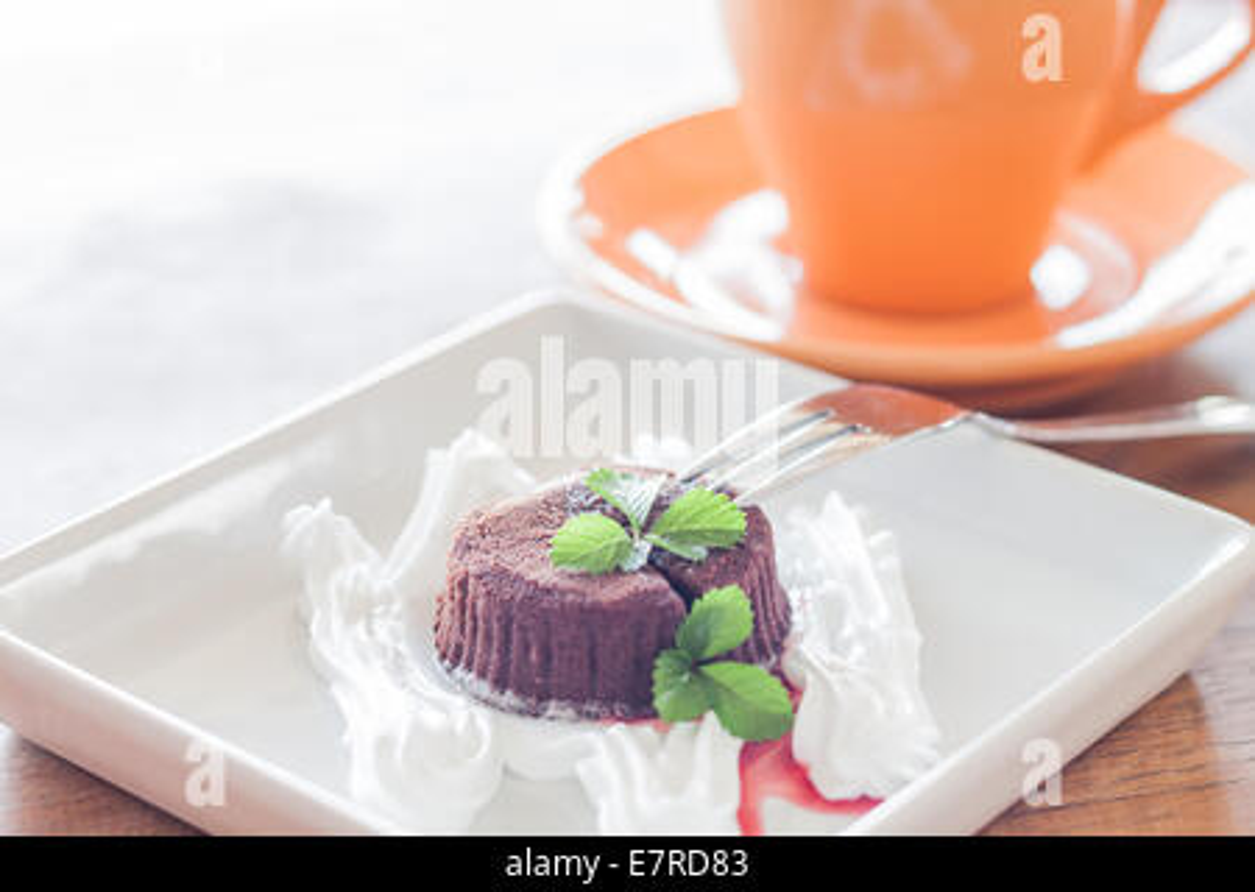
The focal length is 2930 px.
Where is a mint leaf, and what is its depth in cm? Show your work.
Pixel: (698, 522)
Endpoints: (648, 536), (743, 514)
Size in the image = √((743 − 648)² + (536 − 514)²) = 98 px
Physical size ≈ 1.8 cm
Distance = focal length × physical size / size in the image = 2930 × 1.8 / 98 = 53.8 cm
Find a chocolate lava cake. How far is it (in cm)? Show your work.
Pixel: (581, 611)
Endpoints: (436, 617), (785, 597)
Size in the image = √((785 − 436)² + (617 − 597)²) = 350 px
Physical size ≈ 6.3 cm
Distance = focal length × physical size / size in the image = 2930 × 6.3 / 350 = 52.7 cm
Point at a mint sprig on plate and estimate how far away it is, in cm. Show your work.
Pixel: (637, 542)
Endpoints: (553, 539), (743, 514)
Size in the image = √((743 − 553)² + (539 − 514)²) = 192 px
Physical size ≈ 3.5 cm
Distance = focal length × physical size / size in the image = 2930 × 3.5 / 192 = 53.4 cm
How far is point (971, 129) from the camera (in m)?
0.657
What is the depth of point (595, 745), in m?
0.509
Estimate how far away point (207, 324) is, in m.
0.708
